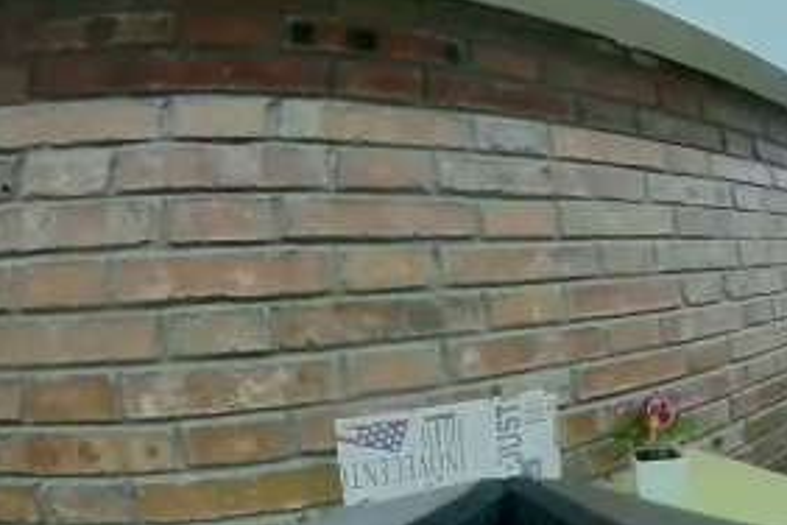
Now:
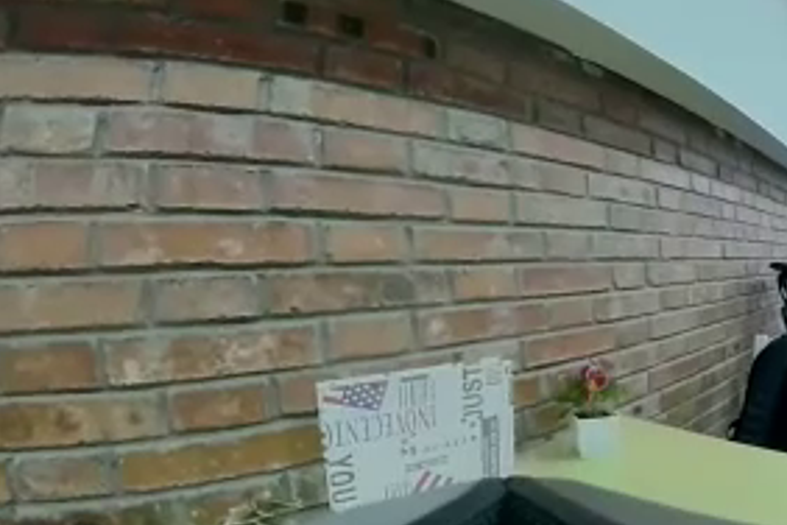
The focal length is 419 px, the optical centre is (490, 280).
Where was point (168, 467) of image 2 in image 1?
[185, 501]
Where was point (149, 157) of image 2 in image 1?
[159, 193]
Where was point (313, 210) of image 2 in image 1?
[328, 236]
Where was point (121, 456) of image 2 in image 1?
[140, 487]
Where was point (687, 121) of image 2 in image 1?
[762, 108]
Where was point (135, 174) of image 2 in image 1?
[147, 210]
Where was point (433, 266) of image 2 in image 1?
[466, 290]
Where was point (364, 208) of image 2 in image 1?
[384, 230]
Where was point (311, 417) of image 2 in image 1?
[329, 456]
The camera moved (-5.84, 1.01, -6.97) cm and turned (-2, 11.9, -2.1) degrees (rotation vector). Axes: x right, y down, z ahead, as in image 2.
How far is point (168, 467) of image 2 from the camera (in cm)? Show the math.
In image 1: (185, 501)
Lens distortion: too large to triangulate
Estimated depth ≈ 36.4 cm
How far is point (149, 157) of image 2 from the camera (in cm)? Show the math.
In image 1: (159, 193)
Lens distortion: too large to triangulate
Estimated depth ≈ 36.0 cm
